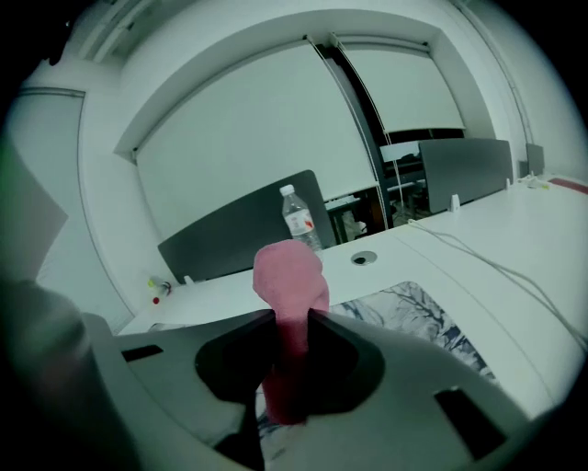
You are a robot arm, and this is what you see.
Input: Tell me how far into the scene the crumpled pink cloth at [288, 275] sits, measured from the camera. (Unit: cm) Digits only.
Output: 10.8
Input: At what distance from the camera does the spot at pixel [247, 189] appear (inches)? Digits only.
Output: 23.2
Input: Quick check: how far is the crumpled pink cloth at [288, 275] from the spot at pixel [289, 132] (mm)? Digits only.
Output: 613
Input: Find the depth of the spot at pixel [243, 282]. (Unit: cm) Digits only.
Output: 44.6
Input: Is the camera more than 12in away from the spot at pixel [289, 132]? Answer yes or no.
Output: Yes.
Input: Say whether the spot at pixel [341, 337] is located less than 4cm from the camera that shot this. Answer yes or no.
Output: No.
